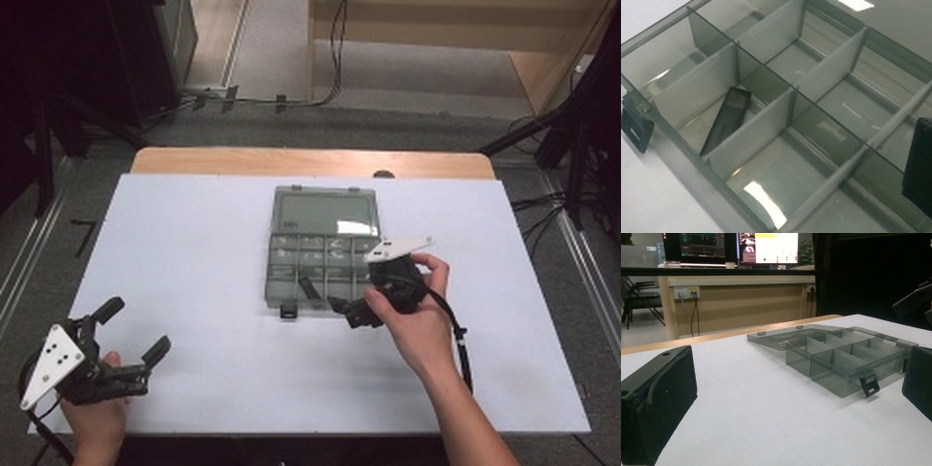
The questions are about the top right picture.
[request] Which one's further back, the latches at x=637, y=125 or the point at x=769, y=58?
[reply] The point at x=769, y=58, I'd say.
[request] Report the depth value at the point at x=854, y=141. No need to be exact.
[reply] It's roughly 16 centimetres from the lens.
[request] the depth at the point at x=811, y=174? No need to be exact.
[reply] It's about 19 centimetres away.
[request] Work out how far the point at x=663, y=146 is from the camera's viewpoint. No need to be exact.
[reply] 20 centimetres from the camera.
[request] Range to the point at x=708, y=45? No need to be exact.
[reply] About 22 centimetres.
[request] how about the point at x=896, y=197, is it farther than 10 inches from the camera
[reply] No
